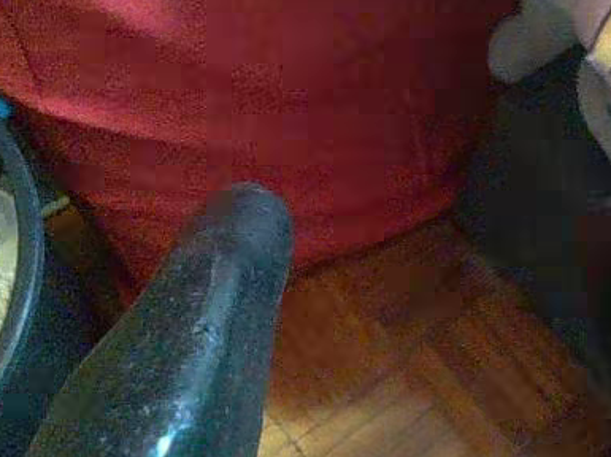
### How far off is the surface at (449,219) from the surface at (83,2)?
Approximately 42.0 centimeters

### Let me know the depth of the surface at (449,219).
Approximately 64.7 centimeters

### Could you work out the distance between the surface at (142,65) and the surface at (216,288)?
Approximately 33.4 centimeters

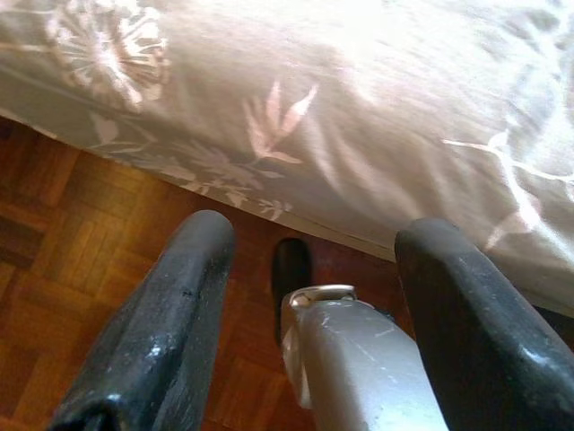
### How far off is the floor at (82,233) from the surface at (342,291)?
Approximately 54.7 centimeters

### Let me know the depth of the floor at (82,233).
Approximately 68.7 centimeters

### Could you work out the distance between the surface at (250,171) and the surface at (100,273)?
Approximately 51.1 centimeters

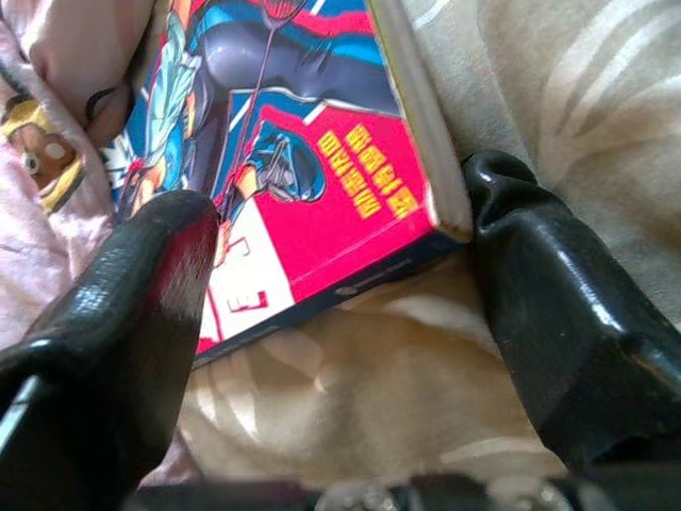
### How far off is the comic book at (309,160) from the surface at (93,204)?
Approximately 21.7 centimeters

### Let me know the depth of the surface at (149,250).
Approximately 6.3 centimeters

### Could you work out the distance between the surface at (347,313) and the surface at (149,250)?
Approximately 5.9 centimeters

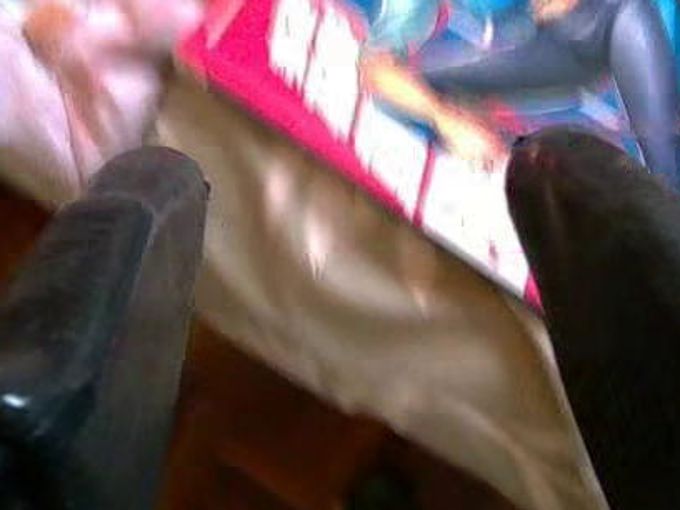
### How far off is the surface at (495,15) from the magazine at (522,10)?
Approximately 1.2 centimeters

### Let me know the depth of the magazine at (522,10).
Approximately 27.6 centimeters

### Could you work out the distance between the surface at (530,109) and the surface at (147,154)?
Approximately 21.9 centimeters

